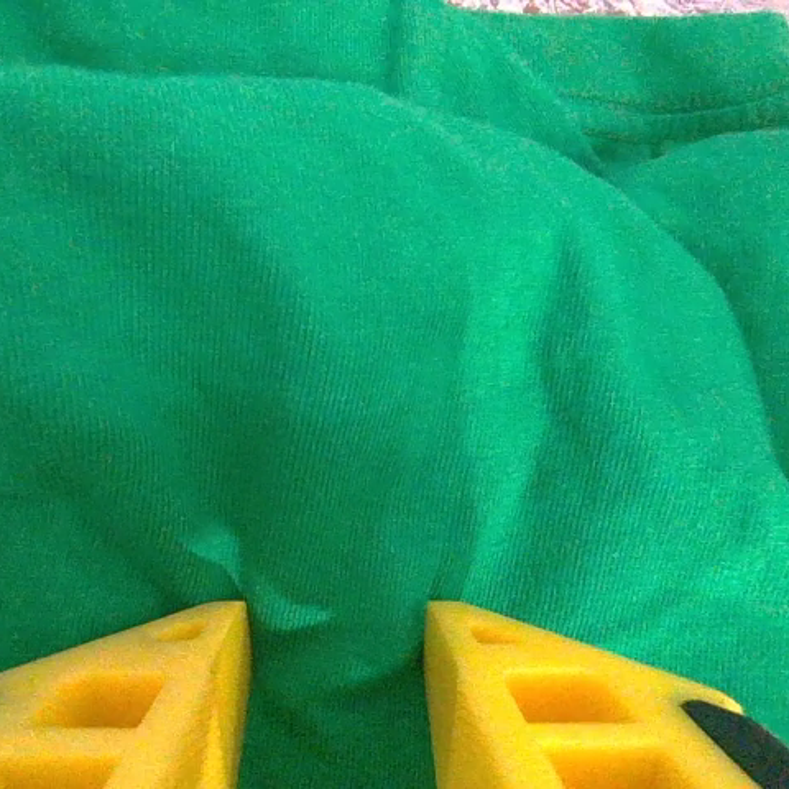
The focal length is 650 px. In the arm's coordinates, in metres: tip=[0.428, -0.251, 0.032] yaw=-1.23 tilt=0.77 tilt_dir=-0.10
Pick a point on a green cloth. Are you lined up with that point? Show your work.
Green cloth: pixel (286, 296)
Going straight down, the gripper lands at: (336, 638)
Error right in the image ≈ -0.016 m
Error up in the image ≈ 0.041 m
Image right, in the arm's axes = (cos(yaw), sin(yaw)) = (cos(-1.23), sin(-1.23)) = (0.334, -0.942)
Image up, in the arm's axes = (-sin(yaw), cos(yaw)) = (0.942, 0.334)
Move = error right * image right + error up * image up = -0.016 * (0.334, -0.942) + 0.041 * (0.942, 0.334) = (0.033, 0.029) m
Target = tip + move = (0.428, -0.251) + (0.033, 0.029) = (0.461, -0.222) m
Length of the move = sqrt(0.033^2 + 0.029^2) = 0.044 m
Lined up (within 0.02 m)? 0.044 >= 0.02, so no
